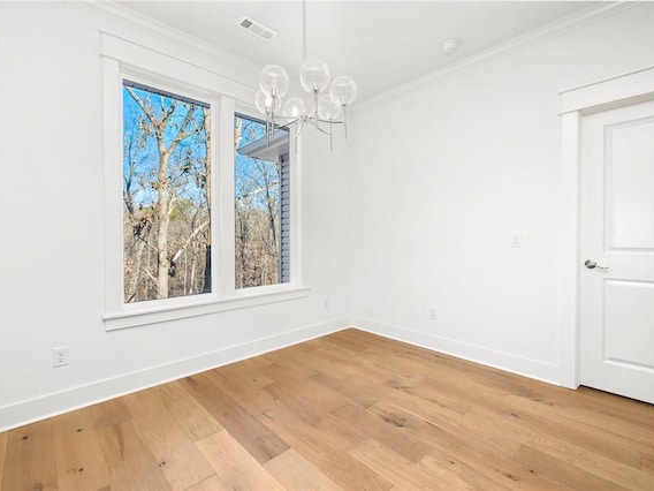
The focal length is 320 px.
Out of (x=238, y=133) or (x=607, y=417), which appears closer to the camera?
(x=607, y=417)

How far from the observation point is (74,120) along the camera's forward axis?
2.10m

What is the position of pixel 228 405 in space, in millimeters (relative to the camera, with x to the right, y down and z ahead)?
(-686, 1108, 2183)

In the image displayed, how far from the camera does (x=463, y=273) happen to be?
122 inches

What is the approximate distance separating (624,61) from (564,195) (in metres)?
0.94

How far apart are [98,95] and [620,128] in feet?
12.3

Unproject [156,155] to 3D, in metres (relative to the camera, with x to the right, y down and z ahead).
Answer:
(-1.43, -0.76, 2.61)

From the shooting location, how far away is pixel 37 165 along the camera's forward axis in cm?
197

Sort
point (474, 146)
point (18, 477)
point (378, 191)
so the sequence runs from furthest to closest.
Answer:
point (378, 191) → point (474, 146) → point (18, 477)

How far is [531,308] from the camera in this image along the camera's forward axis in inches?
105

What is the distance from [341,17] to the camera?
238cm

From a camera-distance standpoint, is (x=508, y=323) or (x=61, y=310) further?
(x=508, y=323)

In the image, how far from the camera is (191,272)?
9.18 ft

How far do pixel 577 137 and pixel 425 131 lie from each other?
1.29 metres

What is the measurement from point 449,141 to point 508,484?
2.71 metres

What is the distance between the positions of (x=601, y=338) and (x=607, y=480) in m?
1.22

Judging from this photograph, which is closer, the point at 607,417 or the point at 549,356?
the point at 607,417

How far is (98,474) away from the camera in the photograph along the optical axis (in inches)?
60.1

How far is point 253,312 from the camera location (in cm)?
308

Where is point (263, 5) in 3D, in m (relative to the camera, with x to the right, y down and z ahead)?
(-0.45, -1.69, 2.22)

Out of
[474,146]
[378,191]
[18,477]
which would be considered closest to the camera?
[18,477]

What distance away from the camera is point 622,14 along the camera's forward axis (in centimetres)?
224

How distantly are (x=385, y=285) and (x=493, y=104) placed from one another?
208 centimetres
